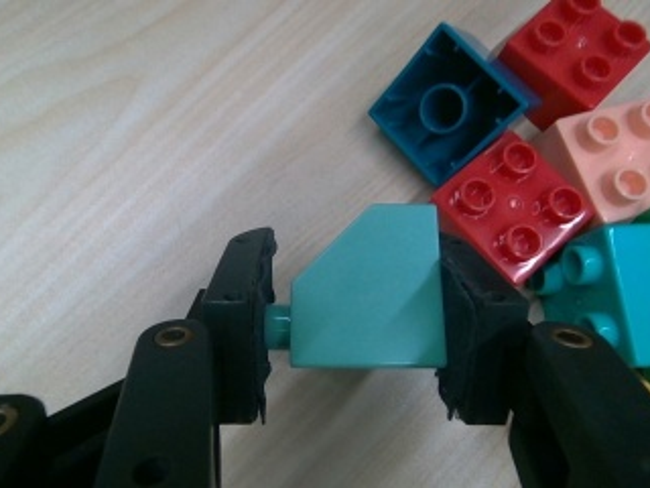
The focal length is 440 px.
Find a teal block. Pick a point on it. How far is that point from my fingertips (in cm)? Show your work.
Where the fingertips would meet: at (344, 273), depth ≈ 11.4 cm
Teal block: at (618, 287), depth ≈ 9.8 cm
Ahead = object depth − fingertip depth = 9.8 − 11.4 = -1.6 cm
Right of the fingertips ≈ 6.0 cm
Down from the fingertips ≈ 0.2 cm
Total distance = √(ahead² + right² + down²) = √((-1.6)² + 6.0² + 0.2²) = 6.2 cm
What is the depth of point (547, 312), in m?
0.12
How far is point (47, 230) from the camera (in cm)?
13.1
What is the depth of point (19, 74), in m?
0.14
